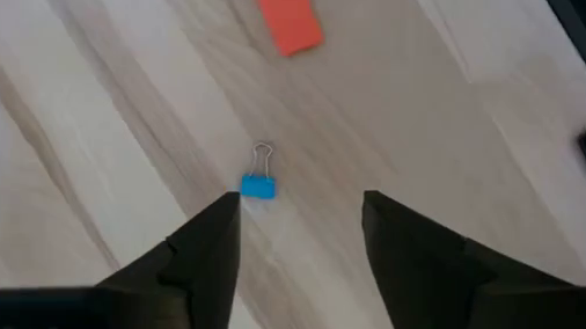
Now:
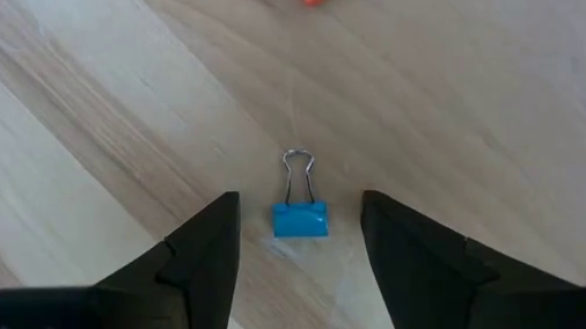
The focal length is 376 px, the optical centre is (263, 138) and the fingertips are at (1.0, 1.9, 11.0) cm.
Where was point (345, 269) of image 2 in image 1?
[283, 226]
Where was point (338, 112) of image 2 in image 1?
[291, 124]
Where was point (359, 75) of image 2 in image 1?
[308, 104]
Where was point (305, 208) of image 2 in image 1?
[262, 179]
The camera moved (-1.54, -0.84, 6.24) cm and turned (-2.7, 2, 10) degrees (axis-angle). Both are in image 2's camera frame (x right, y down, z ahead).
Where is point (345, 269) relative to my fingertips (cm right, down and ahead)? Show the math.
In image 1: (283, 226)
Lens distortion: small
With the camera's turn undone = (283, 226) rotated by (2.7, -2, -10) degrees = (283, 204)
Shift in y = 204 − 269 = -65 px
Pixels from centre = 204 − 138 = 66 px
Depth = (focal length × move down − pixels from centre × move ahead) ÷ shift = (376 × (-0.84) − 66 × 6.24) ÷ (-65) = (-315.84 − 411.84) ÷ (-65) = -727.68 ÷ (-65) = 11.2 cm
Right of the camera = (x − centre x) × depth ÷ focal length = (345 − 263) × 11.2 ÷ 376 = 2.4 cm
Down from the camera = (y − centre y) × depth ÷ focal length = (269 − 138) × 11.2 ÷ 376 = 3.9 cm
From the fingertips = (right, down, depth) − fingertips = (2.4, 3.9, 11.2) − (1.0, 1.9, 11.0) = (1.4, 2.0, 0.2) cm
Is that point where the fingertips would close? no
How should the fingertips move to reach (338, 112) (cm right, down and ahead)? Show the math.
In image 1: (291, 124)
Lens distortion: small
With the camera's turn undone = (291, 124) rotated by (2.7, -2, -10) degrees = (274, 103)
Shift in x = 274 − 338 = -64 px
Pixels from centre = 274 − 263 = 11 px
Depth = (focal length × move right − pixels from centre × move ahead) ÷ shift = (376 × (-1.54) − 11 × 6.24) ÷ (-64) = (-579.04 − 68.64) ÷ (-64) = -647.68 ÷ (-64) = 10.1 cm
Right of the camera = (x − centre x) × depth ÷ focal length = (338 − 263) × 10.1 ÷ 376 = 2.0 cm
Down from the camera = (y − centre y) × depth ÷ focal length = (112 − 138) × 10.1 ÷ 376 = -0.7 cm
From the fingertips = (right, down, depth) − fingertips = (2.0, -0.7, 10.1) − (1.0, 1.9, 11.0) = (1.0, -2.6, -0.9) cm
Is that point where the fingertips would close? no
